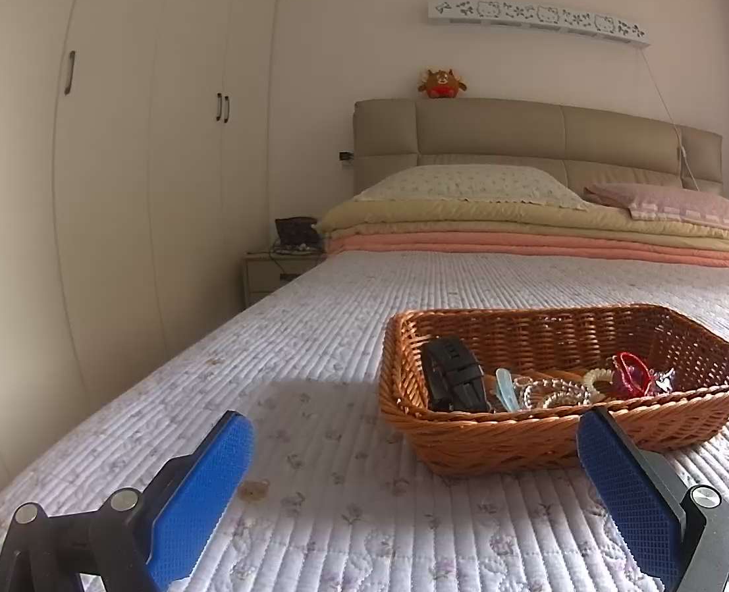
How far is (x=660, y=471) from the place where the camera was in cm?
6.4

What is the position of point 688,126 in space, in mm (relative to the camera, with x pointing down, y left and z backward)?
(-927, -1675, -1497)

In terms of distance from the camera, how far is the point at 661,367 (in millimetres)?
313

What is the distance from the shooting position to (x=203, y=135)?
1.464 m

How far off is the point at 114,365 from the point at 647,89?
2.587m

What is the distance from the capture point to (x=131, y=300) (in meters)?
1.151

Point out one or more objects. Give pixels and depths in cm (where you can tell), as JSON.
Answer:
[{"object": "brown wicker basket", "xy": [549, 448], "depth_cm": 21.4}, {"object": "red hair tie", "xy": [631, 374]}, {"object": "nightstand", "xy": [276, 270], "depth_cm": 177.8}, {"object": "black clip", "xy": [454, 376], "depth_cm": 24.1}]

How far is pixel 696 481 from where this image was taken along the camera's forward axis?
0.591 feet

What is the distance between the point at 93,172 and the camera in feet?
3.069

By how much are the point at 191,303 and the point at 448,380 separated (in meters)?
1.442

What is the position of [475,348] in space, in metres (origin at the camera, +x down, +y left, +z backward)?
(0.049, -0.102, -0.362)

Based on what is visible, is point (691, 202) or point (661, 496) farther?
point (691, 202)

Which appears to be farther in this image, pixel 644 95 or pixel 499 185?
pixel 644 95

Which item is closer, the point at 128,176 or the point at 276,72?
the point at 128,176

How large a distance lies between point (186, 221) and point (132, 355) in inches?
21.57

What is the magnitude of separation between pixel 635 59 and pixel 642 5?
1.264 feet

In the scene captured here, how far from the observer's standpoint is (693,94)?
144.2cm

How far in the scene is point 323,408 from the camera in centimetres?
33.0
